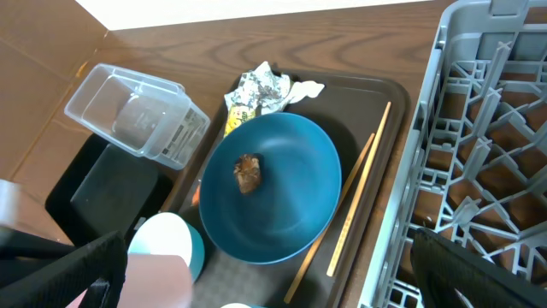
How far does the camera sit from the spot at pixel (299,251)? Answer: Roughly 30.5 centimeters
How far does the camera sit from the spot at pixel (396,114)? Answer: Roughly 36.9 centimeters
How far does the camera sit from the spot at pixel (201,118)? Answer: Roughly 48.7 centimeters
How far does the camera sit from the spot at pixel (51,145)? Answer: Roughly 74.8 centimeters
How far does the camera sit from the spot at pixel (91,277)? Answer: Roughly 7.2 centimeters
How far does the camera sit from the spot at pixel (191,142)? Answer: Roughly 48.8 centimeters
